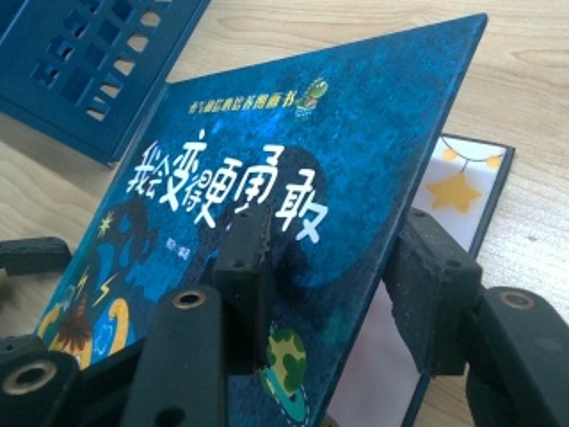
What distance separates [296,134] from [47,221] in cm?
24.3

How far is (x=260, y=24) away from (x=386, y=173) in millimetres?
205

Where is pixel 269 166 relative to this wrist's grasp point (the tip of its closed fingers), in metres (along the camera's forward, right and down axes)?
(0.023, -0.018, -0.023)

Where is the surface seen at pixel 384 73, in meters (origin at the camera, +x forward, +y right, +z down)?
(0.103, 0.027, -0.038)

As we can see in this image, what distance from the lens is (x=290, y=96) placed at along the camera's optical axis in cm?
15.1

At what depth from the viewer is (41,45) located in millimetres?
217

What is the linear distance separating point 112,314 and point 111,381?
12.9 centimetres

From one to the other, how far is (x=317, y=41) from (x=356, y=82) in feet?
0.410

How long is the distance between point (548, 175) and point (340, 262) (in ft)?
0.357

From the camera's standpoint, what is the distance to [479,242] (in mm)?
146

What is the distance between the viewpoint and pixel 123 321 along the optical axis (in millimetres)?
170

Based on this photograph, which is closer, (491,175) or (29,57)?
(491,175)

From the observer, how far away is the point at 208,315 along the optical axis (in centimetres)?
6.6

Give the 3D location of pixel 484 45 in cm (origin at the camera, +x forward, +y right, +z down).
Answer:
(17.3, 9.2, -7.7)

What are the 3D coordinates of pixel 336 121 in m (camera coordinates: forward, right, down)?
(0.113, 0.015, -0.027)

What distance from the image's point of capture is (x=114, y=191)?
245 mm

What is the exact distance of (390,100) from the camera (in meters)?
0.096

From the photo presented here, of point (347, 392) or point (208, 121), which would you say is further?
point (208, 121)

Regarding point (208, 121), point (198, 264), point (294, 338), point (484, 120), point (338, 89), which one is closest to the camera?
point (294, 338)

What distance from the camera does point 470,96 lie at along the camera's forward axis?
16.8 centimetres

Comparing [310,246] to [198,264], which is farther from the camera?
[198,264]

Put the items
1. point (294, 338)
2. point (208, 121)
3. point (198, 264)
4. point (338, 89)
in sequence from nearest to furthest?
point (294, 338) → point (338, 89) → point (198, 264) → point (208, 121)

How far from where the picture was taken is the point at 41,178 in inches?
12.45

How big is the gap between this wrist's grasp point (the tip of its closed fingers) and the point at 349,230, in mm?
24

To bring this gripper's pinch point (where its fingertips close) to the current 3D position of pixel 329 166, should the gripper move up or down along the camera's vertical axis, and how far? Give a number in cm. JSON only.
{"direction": "up", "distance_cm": 1.9}

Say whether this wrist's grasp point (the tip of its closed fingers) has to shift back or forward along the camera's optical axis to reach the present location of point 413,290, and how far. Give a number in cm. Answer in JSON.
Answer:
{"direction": "back", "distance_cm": 3.4}

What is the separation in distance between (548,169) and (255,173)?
112mm
